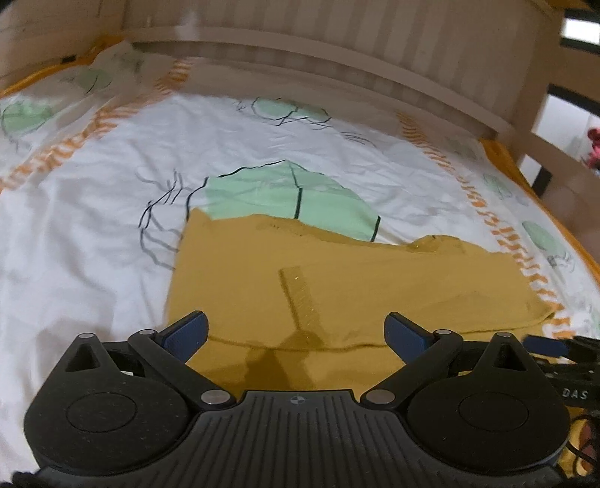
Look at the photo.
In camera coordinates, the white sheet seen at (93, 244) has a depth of 0.20 meters.
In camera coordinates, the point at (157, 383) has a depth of 0.06 meters.
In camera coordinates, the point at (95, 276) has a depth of 0.18 meters.
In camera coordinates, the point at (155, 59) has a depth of 0.73 meters.
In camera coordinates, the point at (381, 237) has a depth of 0.31 meters.
